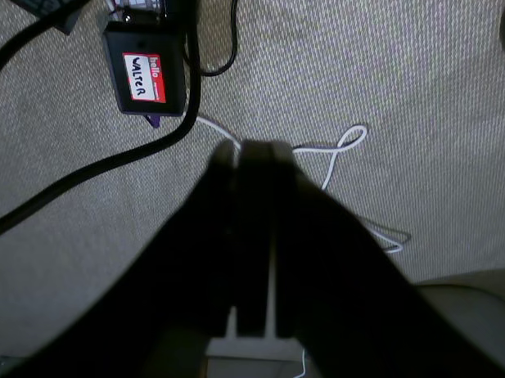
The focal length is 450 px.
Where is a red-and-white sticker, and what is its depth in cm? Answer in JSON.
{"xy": [145, 78], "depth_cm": 66.5}
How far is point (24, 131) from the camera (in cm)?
85.0
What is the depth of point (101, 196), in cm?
97.5
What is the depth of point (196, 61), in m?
0.71
